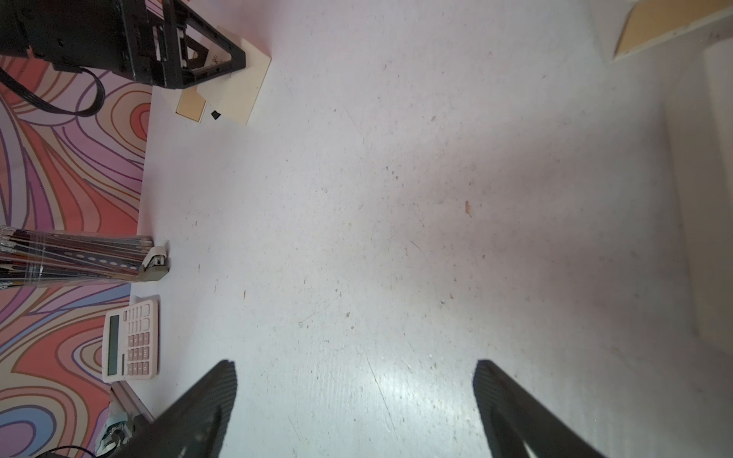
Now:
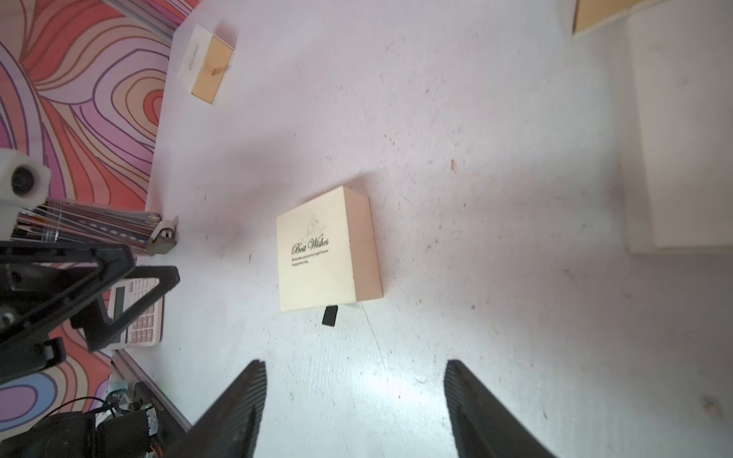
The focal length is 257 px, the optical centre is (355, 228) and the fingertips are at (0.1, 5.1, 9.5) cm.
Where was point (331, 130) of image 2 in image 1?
[326, 157]
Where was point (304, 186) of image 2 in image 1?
[298, 219]
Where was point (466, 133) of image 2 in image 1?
[482, 171]
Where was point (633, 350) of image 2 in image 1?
out of view
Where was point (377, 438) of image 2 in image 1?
out of view
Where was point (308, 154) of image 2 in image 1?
[302, 182]
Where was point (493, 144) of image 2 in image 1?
[515, 186]
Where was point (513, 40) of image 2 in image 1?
[535, 59]
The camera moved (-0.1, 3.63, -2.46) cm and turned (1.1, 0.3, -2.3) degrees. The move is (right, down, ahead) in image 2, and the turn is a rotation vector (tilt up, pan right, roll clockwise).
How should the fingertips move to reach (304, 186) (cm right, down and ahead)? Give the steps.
Match in image 1: (298, 219)
Lens distortion: small, but non-square pixels can throw off triangulation
Estimated depth ≈ 27.3 cm
Right of the camera ≈ -5.4 cm
Down from the camera ≈ -4.1 cm
Offset = (right, down, depth) - fingertips = (-5.4, -4.1, 27.3) - (0.1, 5.1, 9.5) = (-5.5, -9.2, 17.8) cm
Would closing now pinch that exact spot? no
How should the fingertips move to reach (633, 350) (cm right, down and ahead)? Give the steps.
Match in image 1: out of view, so can't triangulate
Estimated depth ≈ 12.0 cm
Right of the camera ≈ 13.1 cm
Down from the camera ≈ 5.3 cm
Offset = (right, down, depth) - fingertips = (13.1, 5.3, 12.0) - (0.1, 5.1, 9.5) = (13.0, 0.2, 2.5) cm
Would closing now pinch that exact spot? no
